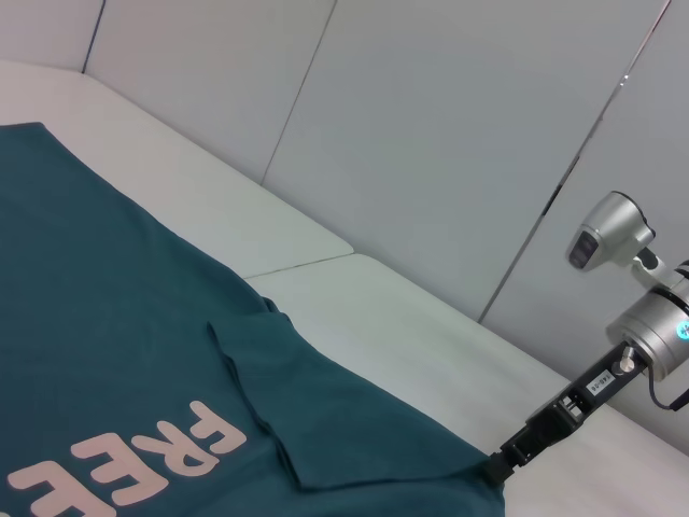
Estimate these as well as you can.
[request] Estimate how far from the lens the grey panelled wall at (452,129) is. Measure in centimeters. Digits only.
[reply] 85.6
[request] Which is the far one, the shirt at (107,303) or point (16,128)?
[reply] point (16,128)
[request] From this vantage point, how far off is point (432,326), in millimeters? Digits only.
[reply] 777
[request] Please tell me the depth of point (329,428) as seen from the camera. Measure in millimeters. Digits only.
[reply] 489
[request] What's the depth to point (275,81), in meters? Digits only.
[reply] 0.960
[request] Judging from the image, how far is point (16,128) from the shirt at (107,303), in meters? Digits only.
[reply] 0.339
